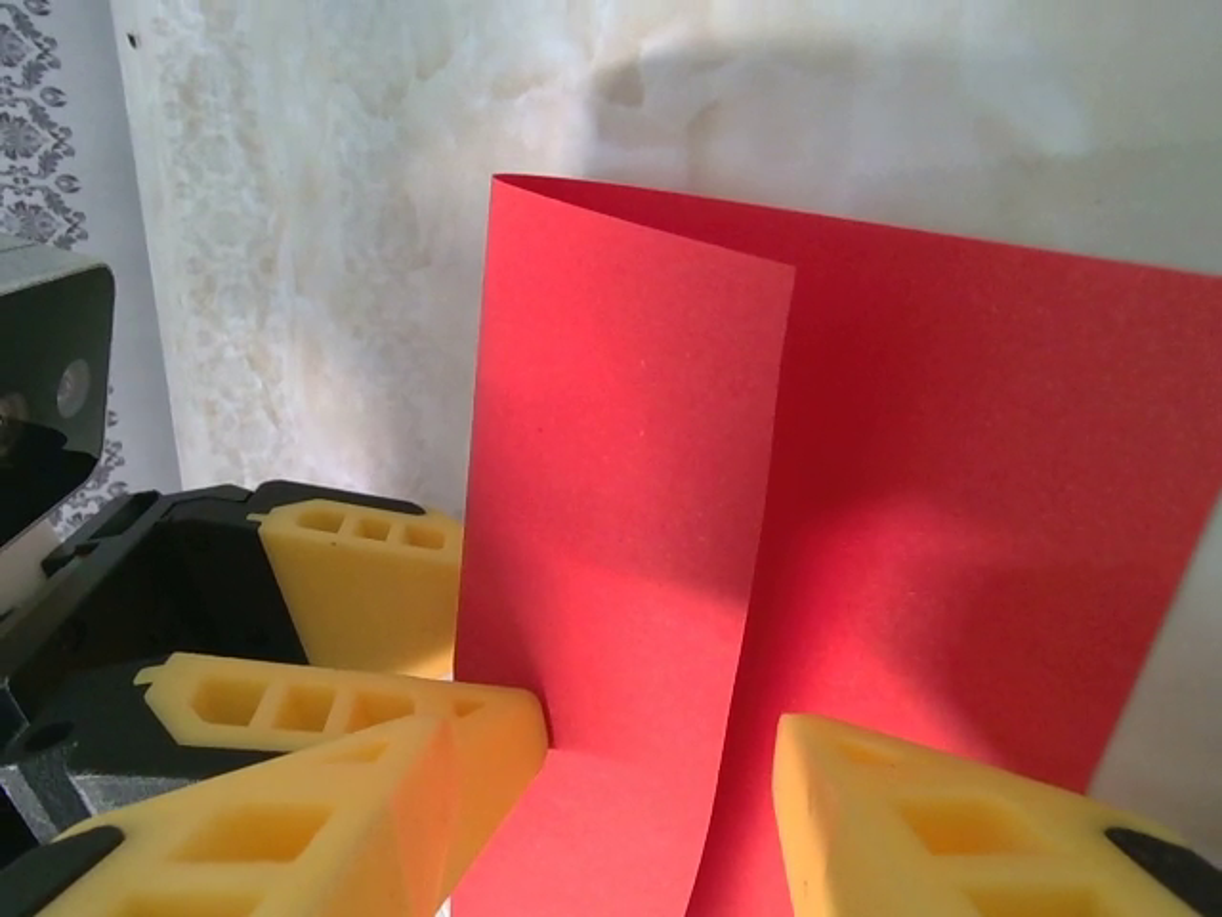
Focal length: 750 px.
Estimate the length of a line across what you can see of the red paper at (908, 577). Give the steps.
Physical span ≈ 9.4 cm
Endpoints: (469, 545), (1170, 597)
Span in pixels = √((1170 − 469)² + (597 − 545)²) = 703 px
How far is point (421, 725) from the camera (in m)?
0.09
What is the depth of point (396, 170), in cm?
20.0
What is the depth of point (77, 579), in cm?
13.3
